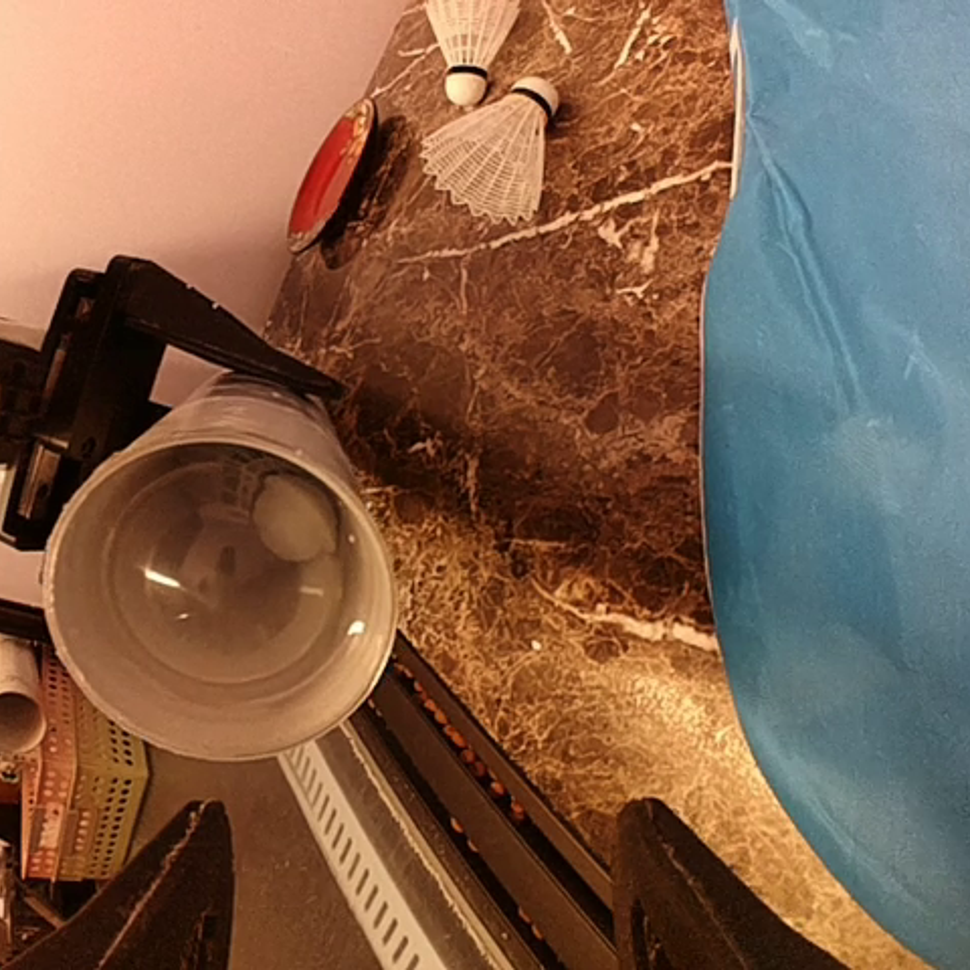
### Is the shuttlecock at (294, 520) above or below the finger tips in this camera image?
The shuttlecock at (294, 520) appears above the finger tips in the camera image.

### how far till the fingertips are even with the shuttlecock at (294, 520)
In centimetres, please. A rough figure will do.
6 cm along the approach axis.

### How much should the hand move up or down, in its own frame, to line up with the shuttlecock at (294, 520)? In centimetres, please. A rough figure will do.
Go 2 cm up.

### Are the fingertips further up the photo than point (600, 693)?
No.

